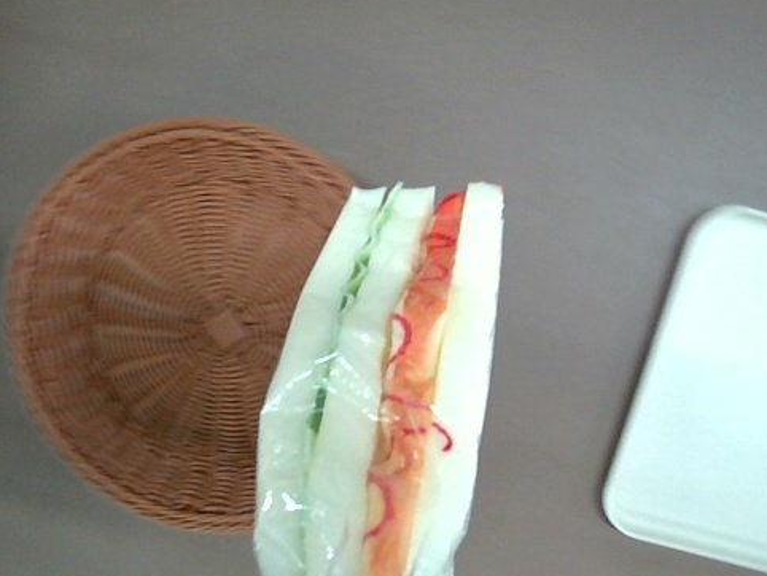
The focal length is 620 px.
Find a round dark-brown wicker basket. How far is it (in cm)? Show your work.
Pixel: (164, 256)
Endpoints: (102, 489), (211, 118)
Size in pixels = √((211 − 102)² + (489 − 118)²) = 387 px
True size ≈ 27.9 cm
Depth = focal length × true size ÷ size in pixels = 620 × 27.9 ÷ 387 = 44.7 cm
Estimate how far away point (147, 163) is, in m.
0.424
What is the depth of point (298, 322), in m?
0.144
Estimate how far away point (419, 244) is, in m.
0.155
